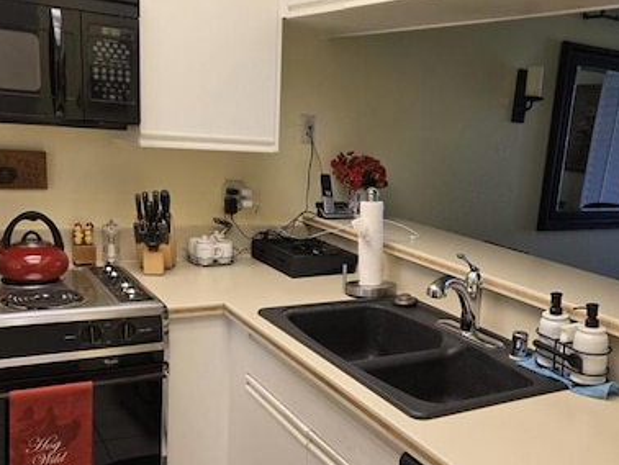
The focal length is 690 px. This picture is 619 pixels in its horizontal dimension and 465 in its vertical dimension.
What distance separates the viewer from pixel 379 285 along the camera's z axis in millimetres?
2232

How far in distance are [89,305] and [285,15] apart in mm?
1157

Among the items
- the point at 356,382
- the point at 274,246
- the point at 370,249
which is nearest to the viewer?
the point at 356,382

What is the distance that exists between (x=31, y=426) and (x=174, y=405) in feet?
1.30

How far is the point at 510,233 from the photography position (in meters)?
3.45

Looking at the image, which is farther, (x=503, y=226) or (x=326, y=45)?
(x=503, y=226)

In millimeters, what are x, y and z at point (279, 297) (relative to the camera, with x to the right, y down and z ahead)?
(-92, 206, 2194)

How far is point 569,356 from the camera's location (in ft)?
4.91

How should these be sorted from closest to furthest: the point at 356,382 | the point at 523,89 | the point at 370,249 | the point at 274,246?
1. the point at 356,382
2. the point at 370,249
3. the point at 274,246
4. the point at 523,89

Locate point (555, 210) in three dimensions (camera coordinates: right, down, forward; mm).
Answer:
(1301, -119, 3540)

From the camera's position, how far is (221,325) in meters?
2.16

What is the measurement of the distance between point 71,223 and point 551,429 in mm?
1818

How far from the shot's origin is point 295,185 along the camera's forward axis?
2849 millimetres

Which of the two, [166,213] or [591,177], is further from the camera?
[591,177]

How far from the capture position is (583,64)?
344 centimetres

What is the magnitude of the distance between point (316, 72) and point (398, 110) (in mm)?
422

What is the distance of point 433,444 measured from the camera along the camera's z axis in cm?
120

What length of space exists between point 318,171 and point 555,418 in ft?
5.70

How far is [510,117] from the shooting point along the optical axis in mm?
3314

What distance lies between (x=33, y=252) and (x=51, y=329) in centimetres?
34

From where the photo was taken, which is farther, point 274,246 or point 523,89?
point 523,89

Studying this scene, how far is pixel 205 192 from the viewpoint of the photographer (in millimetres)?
2708

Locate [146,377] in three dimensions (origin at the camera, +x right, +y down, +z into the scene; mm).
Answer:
(-470, 425, 2057)
